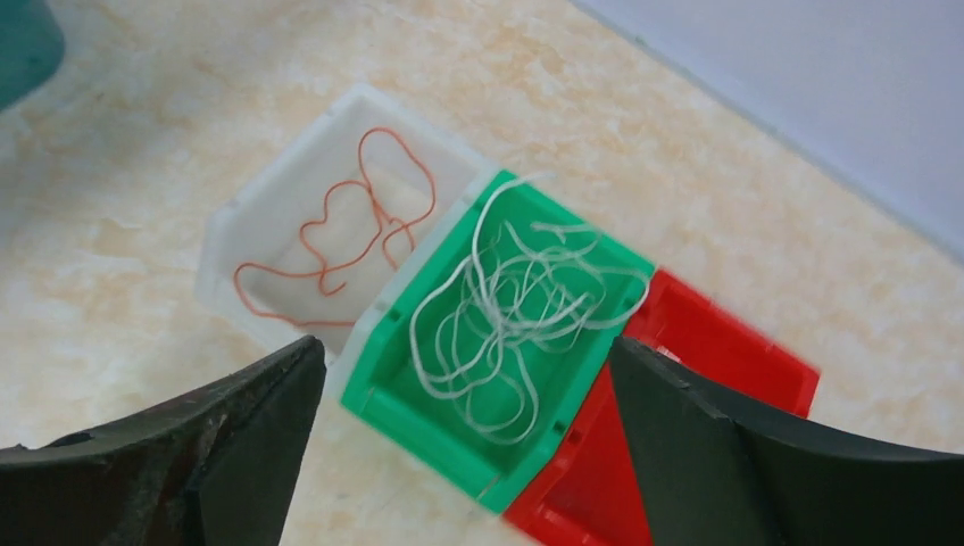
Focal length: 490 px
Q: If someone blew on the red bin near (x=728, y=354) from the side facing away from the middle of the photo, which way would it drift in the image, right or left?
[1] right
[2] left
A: 2
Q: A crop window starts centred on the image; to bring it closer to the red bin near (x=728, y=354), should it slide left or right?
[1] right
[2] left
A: 1
